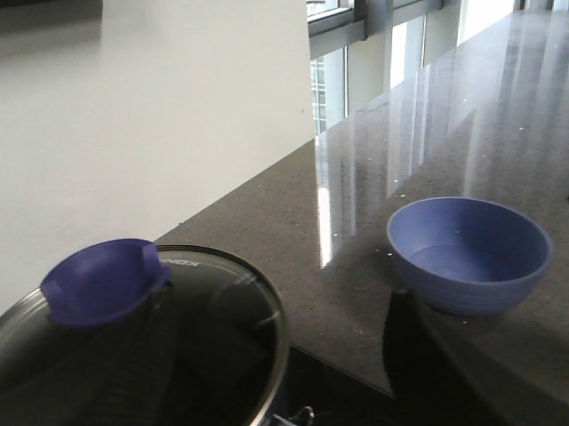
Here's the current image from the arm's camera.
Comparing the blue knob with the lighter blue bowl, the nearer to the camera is the blue knob.
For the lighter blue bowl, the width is 139 mm.
